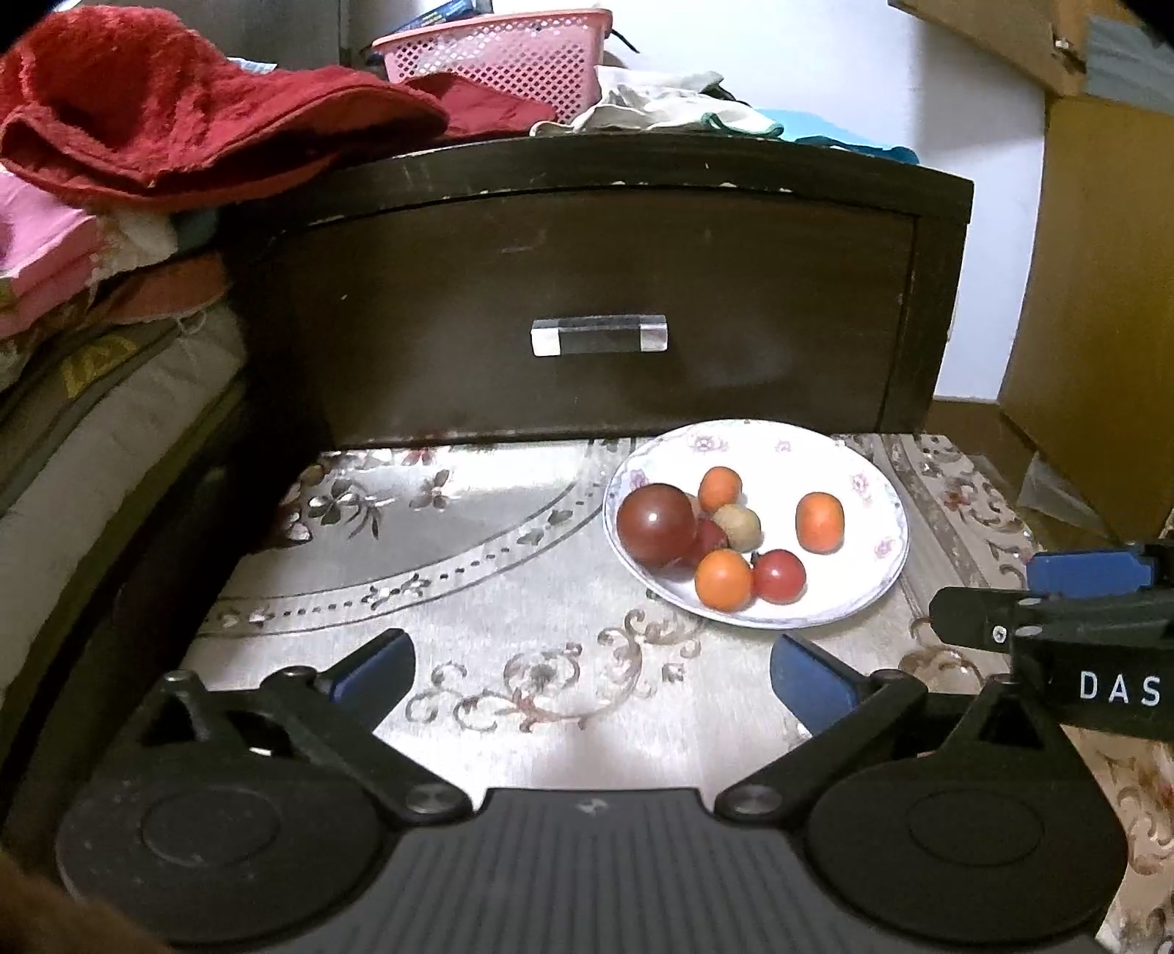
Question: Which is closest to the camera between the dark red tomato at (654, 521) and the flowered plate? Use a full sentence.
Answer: Comparing the dark red tomato at (654, 521) with the flowered plate, the nearer to the camera is the dark red tomato.

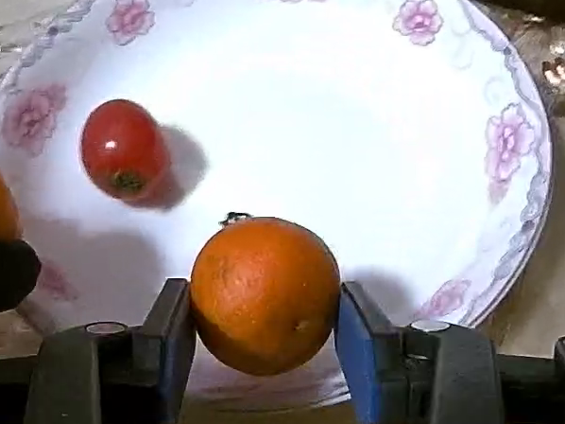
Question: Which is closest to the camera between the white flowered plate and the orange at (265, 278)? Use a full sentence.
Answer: Comparing the white flowered plate with the orange at (265, 278), the nearer to the camera is the orange.

